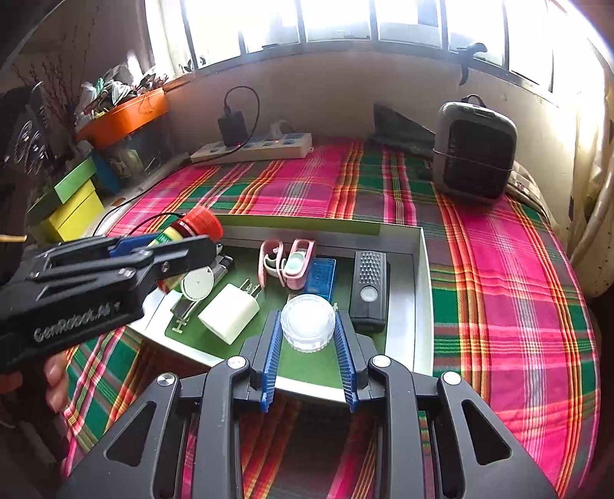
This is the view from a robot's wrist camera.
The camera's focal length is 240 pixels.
> What's the range from the camera to point column 410, row 223 in centimetres? Number only.
25.0
> Point column 175, row 424 — depth in centimetres? Number only.
5.3
> Give me the depth of point column 114, row 337. Use centimetres. Number only.
18.3
> Distance of point column 127, row 299 relative to point column 410, row 223 in centimetres? Number only.
26.5
> For my depth test, please say which of point column 127, row 299 and point column 169, row 87 is the farther object.
point column 169, row 87
> How far does the camera sit from point column 402, row 161 in centimetres? Number only.
36.1
> Tell me if point column 494, row 252 is beyond 30 centimeters from the camera. Answer yes or no.
no
